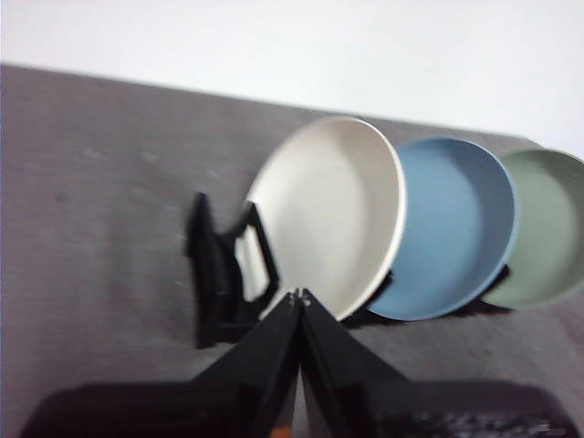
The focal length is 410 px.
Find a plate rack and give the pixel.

(220, 275)

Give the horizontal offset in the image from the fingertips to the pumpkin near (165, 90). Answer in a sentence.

I don't see any pumpkin in this image.

